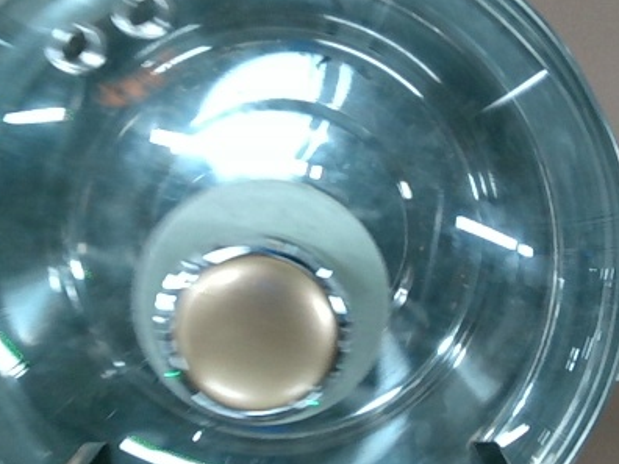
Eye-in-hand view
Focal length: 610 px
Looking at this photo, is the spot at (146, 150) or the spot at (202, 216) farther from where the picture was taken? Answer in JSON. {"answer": "spot at (146, 150)"}
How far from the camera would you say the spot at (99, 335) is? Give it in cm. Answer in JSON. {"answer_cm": 23.2}
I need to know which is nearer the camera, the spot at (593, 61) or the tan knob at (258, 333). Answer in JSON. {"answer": "tan knob at (258, 333)"}
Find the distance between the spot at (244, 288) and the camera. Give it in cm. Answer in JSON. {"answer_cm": 14.2}
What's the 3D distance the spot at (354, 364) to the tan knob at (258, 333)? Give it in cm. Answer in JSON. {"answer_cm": 2.7}
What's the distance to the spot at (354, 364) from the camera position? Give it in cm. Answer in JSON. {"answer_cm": 15.4}
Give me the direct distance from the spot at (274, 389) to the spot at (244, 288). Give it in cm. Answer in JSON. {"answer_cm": 2.5}
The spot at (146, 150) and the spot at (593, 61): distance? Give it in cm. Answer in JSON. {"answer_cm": 24.7}
